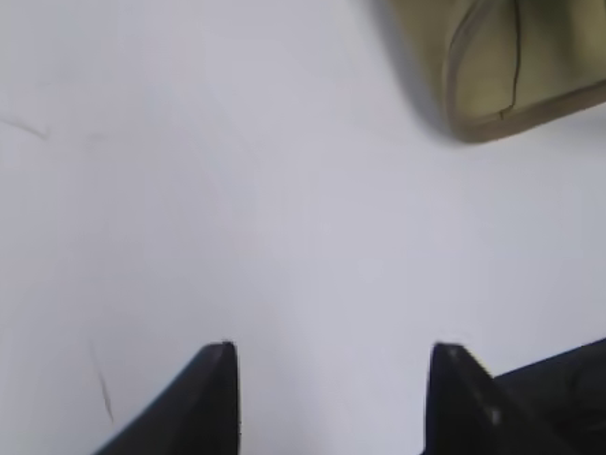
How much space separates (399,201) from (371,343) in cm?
7.8

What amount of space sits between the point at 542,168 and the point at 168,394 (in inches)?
12.34

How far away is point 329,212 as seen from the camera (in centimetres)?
36.0

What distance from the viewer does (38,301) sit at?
346mm

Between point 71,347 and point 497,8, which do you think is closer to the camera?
point 497,8

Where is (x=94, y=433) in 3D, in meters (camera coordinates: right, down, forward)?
(-0.099, 0.098, 0.326)

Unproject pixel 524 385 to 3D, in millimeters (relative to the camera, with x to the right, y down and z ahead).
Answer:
(110, 79, 334)

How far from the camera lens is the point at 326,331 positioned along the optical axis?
0.340 metres

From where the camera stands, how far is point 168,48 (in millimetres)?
392

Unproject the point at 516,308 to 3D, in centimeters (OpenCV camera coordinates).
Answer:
(10.9, 4.1, 34.3)

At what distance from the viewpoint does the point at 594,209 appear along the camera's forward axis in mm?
359

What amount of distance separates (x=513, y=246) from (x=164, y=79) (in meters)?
0.215

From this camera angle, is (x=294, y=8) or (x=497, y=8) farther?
(x=294, y=8)

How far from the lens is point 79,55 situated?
15.40 inches

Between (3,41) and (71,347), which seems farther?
(3,41)

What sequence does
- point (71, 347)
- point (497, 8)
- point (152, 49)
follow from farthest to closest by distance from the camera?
1. point (152, 49)
2. point (71, 347)
3. point (497, 8)

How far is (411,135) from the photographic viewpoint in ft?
1.225

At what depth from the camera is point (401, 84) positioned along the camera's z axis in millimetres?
383

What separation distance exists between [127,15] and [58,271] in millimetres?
157

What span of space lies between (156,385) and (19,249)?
10.3 cm

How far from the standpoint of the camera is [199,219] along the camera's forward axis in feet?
1.179

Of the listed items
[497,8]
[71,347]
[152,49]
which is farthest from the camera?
[152,49]

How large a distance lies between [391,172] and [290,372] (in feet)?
0.393
